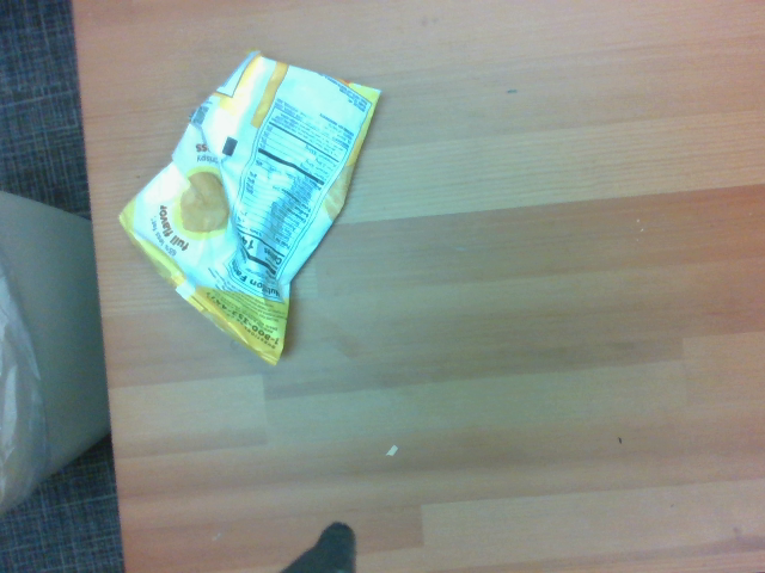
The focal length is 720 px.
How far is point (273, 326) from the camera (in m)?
0.393
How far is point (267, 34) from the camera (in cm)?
40.8
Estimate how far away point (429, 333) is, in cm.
40.4
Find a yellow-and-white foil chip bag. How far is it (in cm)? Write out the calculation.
Location: (232, 217)
Opposite edges: (192, 303), (291, 65)
Span in the image = √((291 − 192)² + (303 − 65)²) = 258 px
True span ≈ 14.0 cm
Depth = focal length × true span ÷ span in the image = 720 × 14.0 ÷ 258 = 39.1 cm
